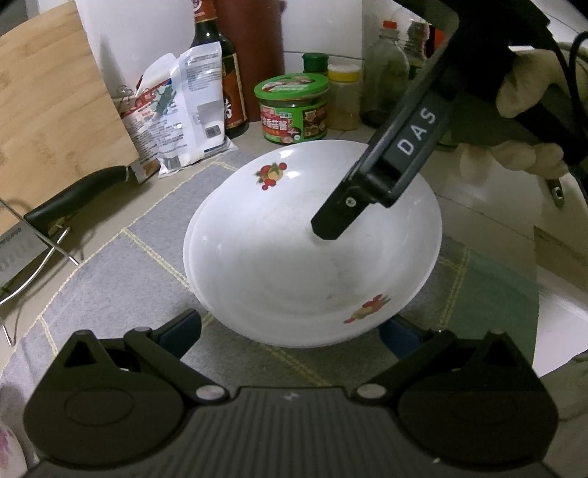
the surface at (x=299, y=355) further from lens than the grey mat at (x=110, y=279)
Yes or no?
No

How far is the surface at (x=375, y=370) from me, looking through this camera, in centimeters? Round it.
The camera is separated from the surface at (x=375, y=370) by 16 cm.

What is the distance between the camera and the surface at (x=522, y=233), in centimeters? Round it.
The range from the camera to the surface at (x=522, y=233) is 24 cm.

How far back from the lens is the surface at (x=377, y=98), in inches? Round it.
The range from the camera to the surface at (x=377, y=98) is 14 in.

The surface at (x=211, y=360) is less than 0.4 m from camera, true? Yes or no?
Yes

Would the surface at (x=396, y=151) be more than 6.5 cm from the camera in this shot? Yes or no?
Yes

